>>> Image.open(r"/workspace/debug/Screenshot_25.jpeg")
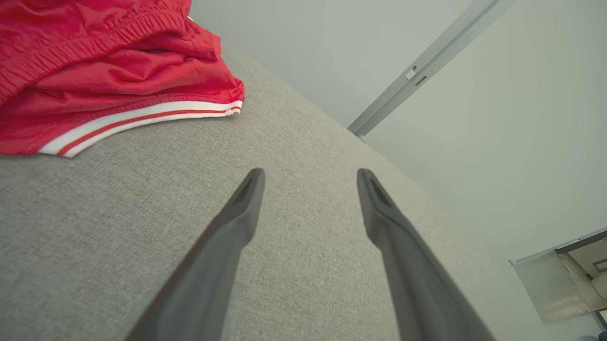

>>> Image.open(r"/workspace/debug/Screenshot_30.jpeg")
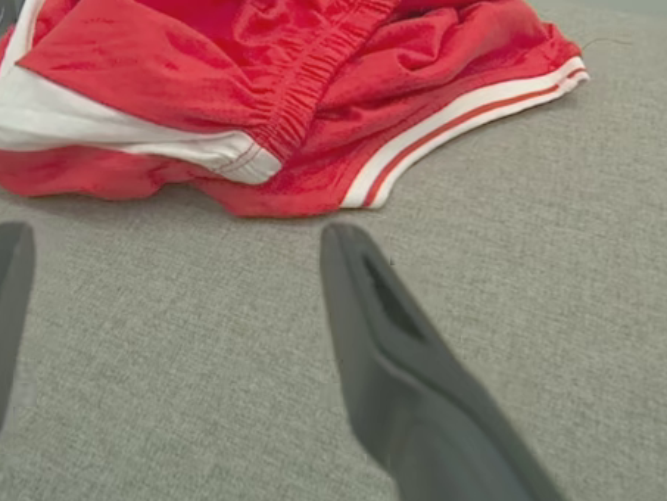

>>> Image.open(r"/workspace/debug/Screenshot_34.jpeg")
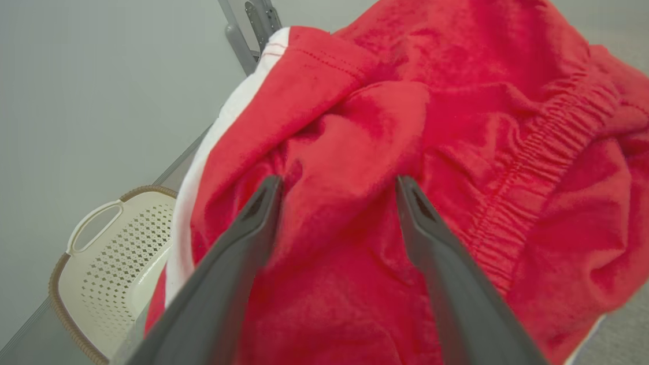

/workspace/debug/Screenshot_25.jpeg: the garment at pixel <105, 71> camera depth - 0.141 m
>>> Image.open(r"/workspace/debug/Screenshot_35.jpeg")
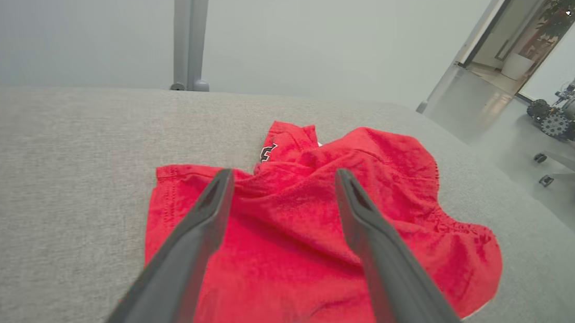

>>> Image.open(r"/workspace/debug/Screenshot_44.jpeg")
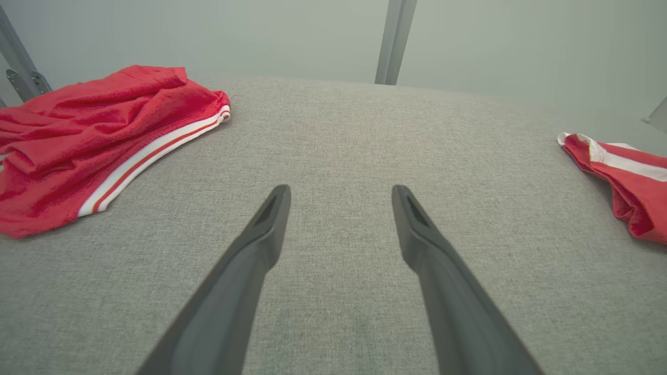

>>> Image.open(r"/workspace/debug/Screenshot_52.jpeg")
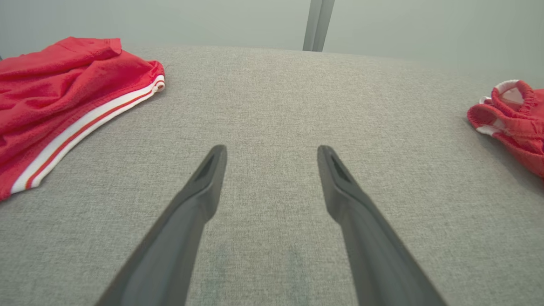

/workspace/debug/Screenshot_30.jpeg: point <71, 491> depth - 0.195 m
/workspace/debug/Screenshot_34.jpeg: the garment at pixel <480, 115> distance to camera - 0.120 m
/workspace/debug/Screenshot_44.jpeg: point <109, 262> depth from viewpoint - 0.159 m
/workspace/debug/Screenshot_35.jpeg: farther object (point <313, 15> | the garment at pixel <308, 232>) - point <313, 15>
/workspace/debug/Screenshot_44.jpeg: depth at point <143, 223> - 0.180 m
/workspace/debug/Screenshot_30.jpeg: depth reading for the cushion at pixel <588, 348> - 0.252 m
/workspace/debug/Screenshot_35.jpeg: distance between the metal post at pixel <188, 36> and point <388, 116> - 0.458 m
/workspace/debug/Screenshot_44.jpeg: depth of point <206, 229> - 0.180 m
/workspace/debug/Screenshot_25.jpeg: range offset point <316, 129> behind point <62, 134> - 0.199 m
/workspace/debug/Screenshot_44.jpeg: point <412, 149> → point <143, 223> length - 0.244 m
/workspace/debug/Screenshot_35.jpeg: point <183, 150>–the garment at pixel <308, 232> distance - 0.138 m
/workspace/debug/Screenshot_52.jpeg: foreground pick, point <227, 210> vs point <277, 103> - point <227, 210>
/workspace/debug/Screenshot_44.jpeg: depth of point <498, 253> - 0.188 m
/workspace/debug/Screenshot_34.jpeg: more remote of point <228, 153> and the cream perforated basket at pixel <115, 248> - the cream perforated basket at pixel <115, 248>
